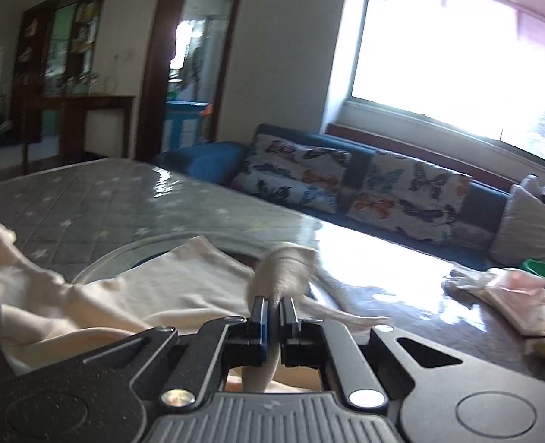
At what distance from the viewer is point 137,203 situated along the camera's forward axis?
54.9cm

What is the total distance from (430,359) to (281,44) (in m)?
2.261

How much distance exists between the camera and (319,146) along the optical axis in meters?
1.927

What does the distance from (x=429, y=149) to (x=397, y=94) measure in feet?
1.867

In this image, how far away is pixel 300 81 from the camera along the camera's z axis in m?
1.997

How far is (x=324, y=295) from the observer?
389 mm

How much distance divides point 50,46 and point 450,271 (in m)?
4.904

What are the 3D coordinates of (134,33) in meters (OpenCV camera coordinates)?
(-1.249, -1.721, 2.359)

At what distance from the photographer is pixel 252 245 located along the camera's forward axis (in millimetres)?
482

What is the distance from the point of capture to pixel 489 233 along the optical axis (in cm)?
159.4

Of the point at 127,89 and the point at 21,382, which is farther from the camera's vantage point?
the point at 127,89

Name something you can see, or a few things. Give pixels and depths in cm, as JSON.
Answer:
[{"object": "cream garment", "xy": [168, 295], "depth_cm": 32.9}]

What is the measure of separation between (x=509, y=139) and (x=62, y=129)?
391.8 cm

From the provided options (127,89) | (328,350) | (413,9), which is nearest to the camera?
(328,350)

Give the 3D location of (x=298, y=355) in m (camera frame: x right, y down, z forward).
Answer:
(0.008, 0.042, 0.093)

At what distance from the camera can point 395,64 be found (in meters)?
2.360

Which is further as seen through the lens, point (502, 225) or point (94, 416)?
point (502, 225)

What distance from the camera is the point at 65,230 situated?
40.6 cm
